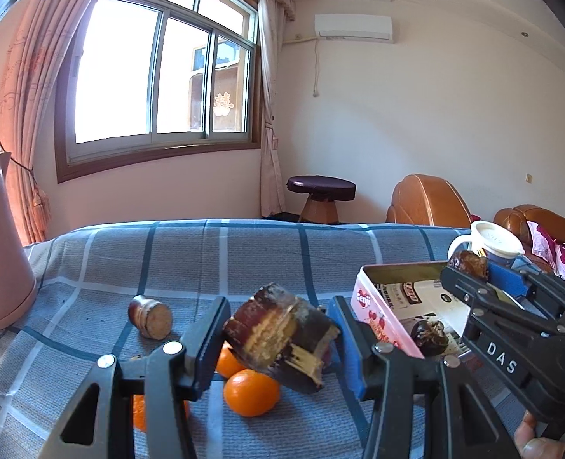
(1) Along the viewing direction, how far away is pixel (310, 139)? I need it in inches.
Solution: 92.6 inches or so.
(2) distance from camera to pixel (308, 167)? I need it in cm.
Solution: Approximately 245.7 centimetres.
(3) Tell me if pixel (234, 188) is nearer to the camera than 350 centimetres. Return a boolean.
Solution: True
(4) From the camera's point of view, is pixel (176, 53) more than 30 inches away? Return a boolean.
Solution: True
